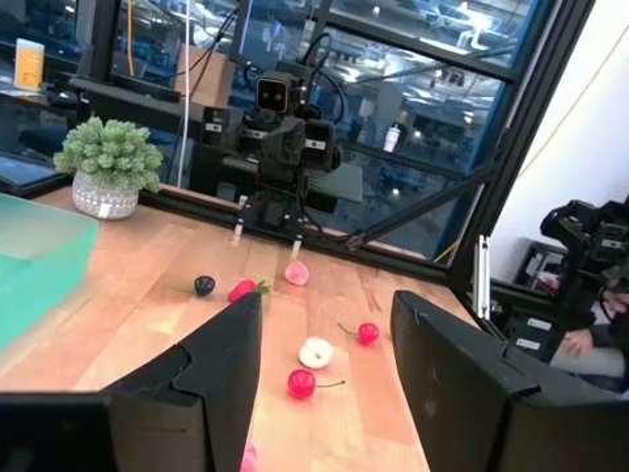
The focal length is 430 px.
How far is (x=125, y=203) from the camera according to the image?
635mm

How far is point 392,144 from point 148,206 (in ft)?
10.22

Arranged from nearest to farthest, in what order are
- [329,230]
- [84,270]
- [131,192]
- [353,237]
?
[84,270], [131,192], [353,237], [329,230]

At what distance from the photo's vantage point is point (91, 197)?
0.61 metres

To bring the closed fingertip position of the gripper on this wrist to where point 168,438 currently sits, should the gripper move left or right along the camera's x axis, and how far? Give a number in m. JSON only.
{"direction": "left", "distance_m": 0.021}

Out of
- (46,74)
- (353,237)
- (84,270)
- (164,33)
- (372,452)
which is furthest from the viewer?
(164,33)

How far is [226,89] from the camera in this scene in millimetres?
1367

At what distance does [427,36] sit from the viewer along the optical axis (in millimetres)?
3314

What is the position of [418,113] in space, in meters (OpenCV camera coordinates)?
(0.846, -1.004, 3.540)

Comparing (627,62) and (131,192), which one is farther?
(627,62)

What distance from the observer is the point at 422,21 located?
3.28 m

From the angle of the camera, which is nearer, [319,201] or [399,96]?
[319,201]

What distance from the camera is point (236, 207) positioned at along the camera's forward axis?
90.3 cm

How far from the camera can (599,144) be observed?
99.22 inches

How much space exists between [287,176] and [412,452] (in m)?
0.48

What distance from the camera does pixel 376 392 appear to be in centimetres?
42.4

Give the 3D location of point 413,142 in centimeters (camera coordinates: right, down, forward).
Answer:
(82.2, -78.5, 362.3)

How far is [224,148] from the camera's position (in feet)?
1.93

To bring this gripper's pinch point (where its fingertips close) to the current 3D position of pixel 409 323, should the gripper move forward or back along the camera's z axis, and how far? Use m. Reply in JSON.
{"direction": "back", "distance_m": 0.019}

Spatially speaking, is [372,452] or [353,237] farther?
[353,237]

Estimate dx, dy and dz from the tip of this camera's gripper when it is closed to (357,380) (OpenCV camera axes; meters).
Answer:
(0.039, 0.127, 0.324)

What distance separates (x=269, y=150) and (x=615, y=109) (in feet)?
8.72

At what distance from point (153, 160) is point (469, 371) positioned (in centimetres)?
65.0

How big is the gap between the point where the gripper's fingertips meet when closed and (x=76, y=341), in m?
0.33

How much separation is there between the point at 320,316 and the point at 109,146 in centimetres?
38.1

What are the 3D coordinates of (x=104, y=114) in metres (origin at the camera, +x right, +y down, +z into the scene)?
(-0.568, -0.326, 1.107)
